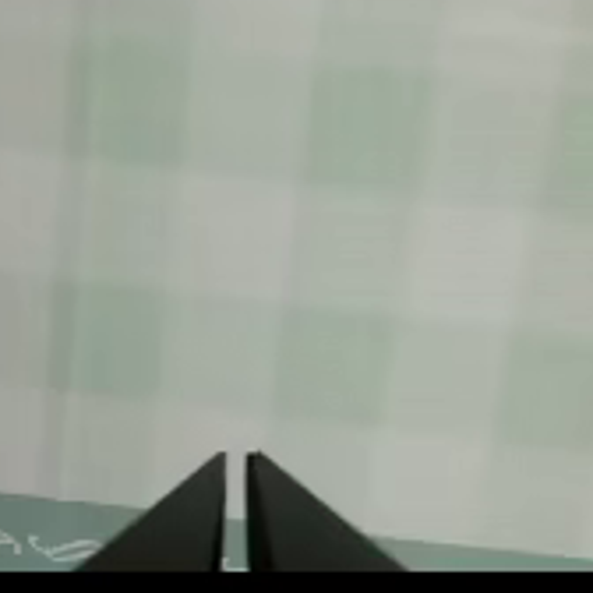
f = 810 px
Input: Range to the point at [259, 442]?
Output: 29 cm
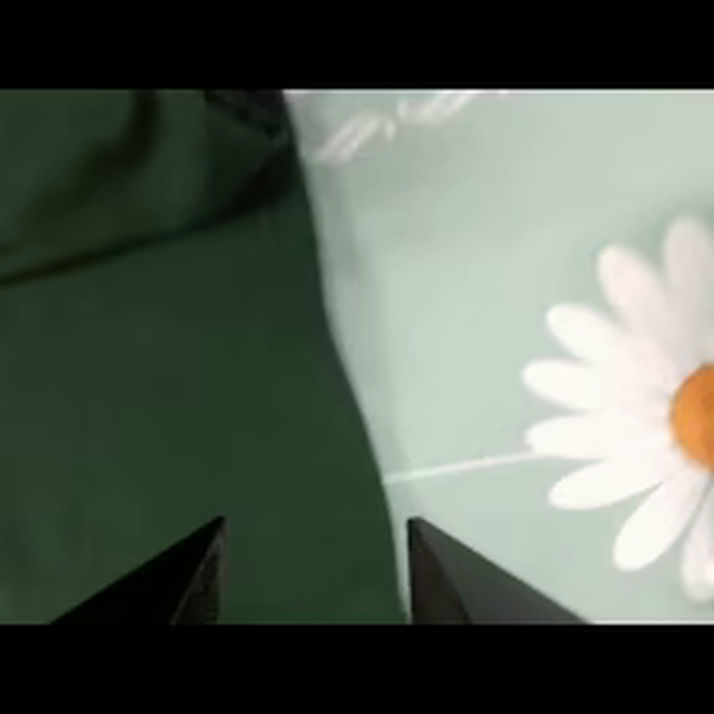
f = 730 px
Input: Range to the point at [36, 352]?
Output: 28 cm
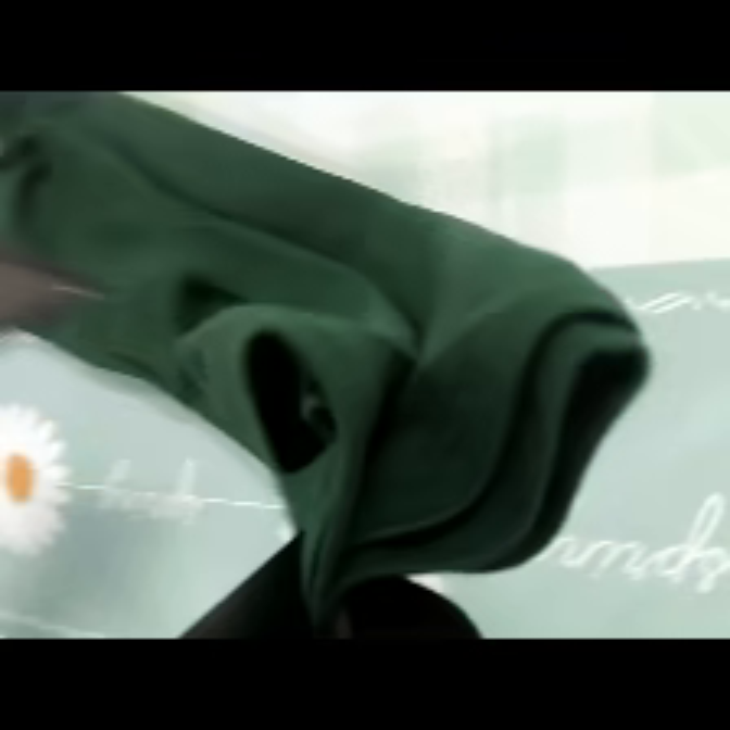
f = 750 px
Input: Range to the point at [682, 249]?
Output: 34 cm
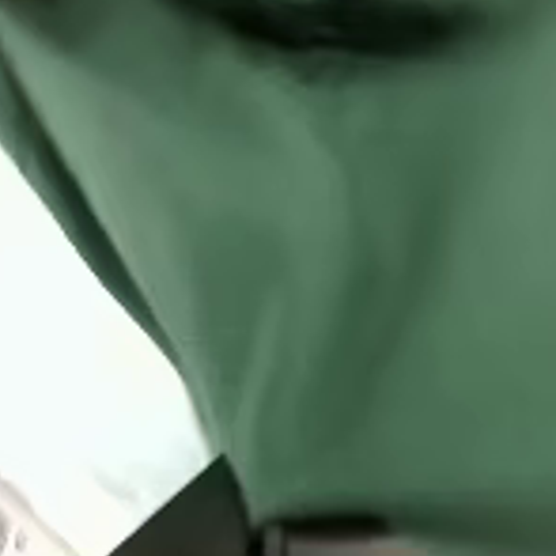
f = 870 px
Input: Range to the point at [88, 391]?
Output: 64 cm
